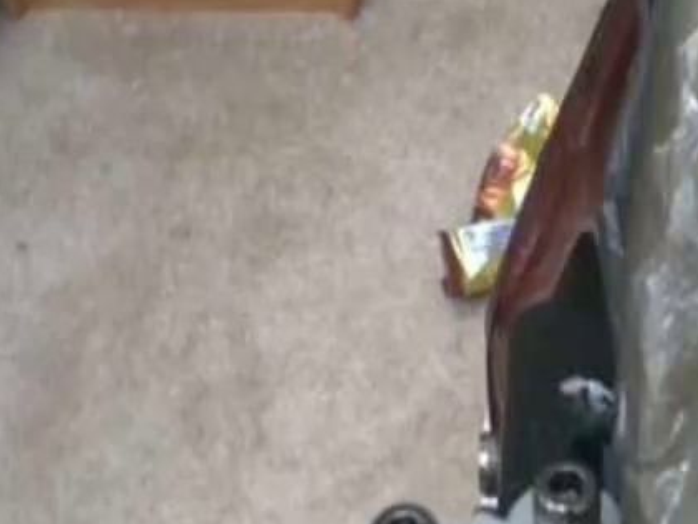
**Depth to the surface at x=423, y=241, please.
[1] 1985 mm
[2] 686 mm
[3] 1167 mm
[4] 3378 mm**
[2] 686 mm

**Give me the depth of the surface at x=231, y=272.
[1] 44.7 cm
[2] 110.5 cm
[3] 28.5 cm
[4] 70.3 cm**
[4] 70.3 cm

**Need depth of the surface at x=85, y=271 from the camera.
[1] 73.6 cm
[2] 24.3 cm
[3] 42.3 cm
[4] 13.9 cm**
[1] 73.6 cm

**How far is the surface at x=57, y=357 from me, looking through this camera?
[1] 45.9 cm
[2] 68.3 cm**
[2] 68.3 cm

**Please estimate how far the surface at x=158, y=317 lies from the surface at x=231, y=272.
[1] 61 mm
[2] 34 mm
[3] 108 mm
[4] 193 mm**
[1] 61 mm

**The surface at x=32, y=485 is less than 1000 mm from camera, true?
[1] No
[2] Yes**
[2] Yes

